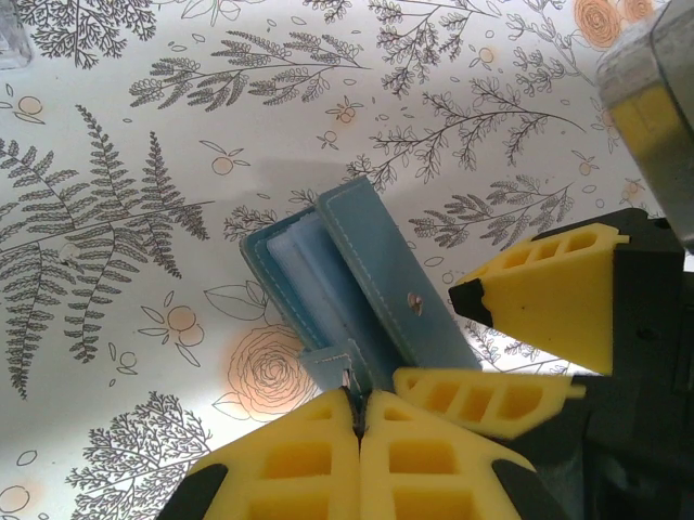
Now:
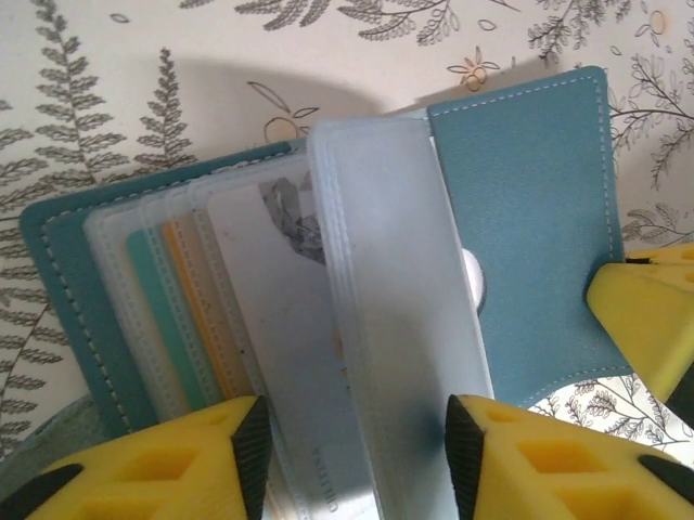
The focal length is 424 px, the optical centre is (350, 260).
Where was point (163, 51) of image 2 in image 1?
[151, 133]
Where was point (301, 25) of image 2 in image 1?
[227, 105]
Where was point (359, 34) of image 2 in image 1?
[263, 103]
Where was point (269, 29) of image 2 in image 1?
[208, 111]
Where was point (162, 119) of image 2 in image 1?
[154, 168]
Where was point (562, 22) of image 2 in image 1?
[406, 69]
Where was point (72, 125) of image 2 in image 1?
[108, 178]
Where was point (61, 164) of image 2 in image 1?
[104, 198]
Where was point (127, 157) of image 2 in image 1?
[137, 190]
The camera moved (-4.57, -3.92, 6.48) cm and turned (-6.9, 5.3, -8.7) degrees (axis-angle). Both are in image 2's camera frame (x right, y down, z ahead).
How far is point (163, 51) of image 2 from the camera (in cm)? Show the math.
In image 1: (151, 133)
Lens distortion: small
With the camera's turn undone = (151, 133) rotated by (6.9, -5.3, 8.7) degrees = (117, 32)
Parallax in x = 117 − 163 = -46 px
Pixels from centre = 117 − 350 = -233 px
Depth = (focal length × move right − pixels from centre × move ahead) / parallax = (424 × (-4.57) − (-233) × 6.48) / (-46) = (-1937.68 − (-1509.84)) / (-46) = -427.84 / (-46) = 9.3 cm
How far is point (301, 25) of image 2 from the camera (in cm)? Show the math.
In image 1: (227, 105)
Lens distortion: small
With the camera's turn undone = (227, 105) rotated by (6.9, -5.3, 8.7) degrees = (206, 16)
Parallax in x = 206 − 301 = -95 px
Pixels from centre = 206 − 350 = -144 px
Depth = (focal length × move right − pixels from centre × move ahead) / parallax = (424 × (-4.57) − (-144) × 6.48) / (-95) = (-1937.68 − (-933.12)) / (-95) = -1004.56 / (-95) = 10.6 cm
